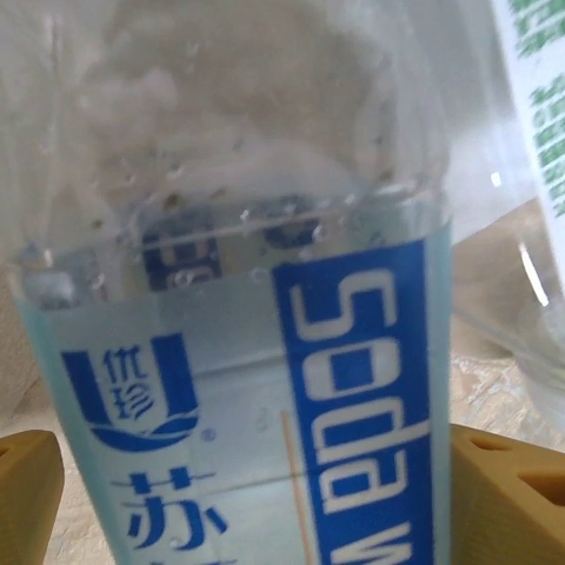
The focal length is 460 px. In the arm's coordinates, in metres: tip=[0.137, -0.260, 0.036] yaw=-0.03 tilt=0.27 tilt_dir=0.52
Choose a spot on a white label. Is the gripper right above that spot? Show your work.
White label: at (564, 118)
Where the gripper would land: (234, 446)
Gap right in the picture ≈ 0.040 m
Gap up in the picture ≈ 0.063 m
Picture right, in the arm's axes = (cos(yaw), sin(yaw)) = (cos(-0.03), sin(-0.03)) = (1.000, -0.030)
Picture up, in the arm's axes = (-sin(yaw), cos(yaw)) = (0.030, 1.000)
Move = gap right × picture right + gap up × picture up = 0.040 × (1.000, -0.030) + 0.063 × (0.030, 1.000) = (0.042, 0.062) m
New position = tip + move = (0.137, -0.260) + (0.042, 0.062) = (0.179, -0.198) m
Distance to move = √(0.042² + 0.062²) = 0.075 m
Lined up (within 0.02 m)? 0.075 ≥ 0.02, so no
